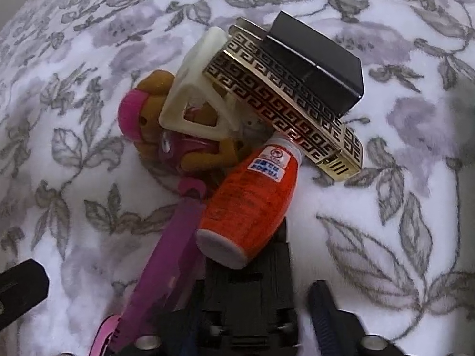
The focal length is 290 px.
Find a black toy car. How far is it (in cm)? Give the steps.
Position in the image: (247, 304)
Opposite edges: (199, 305), (294, 294)
Span in pixels = sqrt((294 - 199)^2 + (305 - 294)^2) = 96 px
Physical span: about 3.4 cm
Distance from the camera = focal length * physical span / span in pixels = 290 * 3.4 / 96 = 10.3 cm
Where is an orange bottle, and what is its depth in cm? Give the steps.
Position in the image: (248, 198)
Opposite edges: (224, 180), (281, 223)
Span in pixels = sqrt((281 - 224)^2 + (223 - 180)^2) = 71 px
Physical span: about 2.7 cm
Distance from the camera = focal length * physical span / span in pixels = 290 * 2.7 / 71 = 11.0 cm
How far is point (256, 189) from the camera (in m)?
0.107
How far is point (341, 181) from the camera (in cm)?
13.7
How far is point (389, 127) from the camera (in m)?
0.141
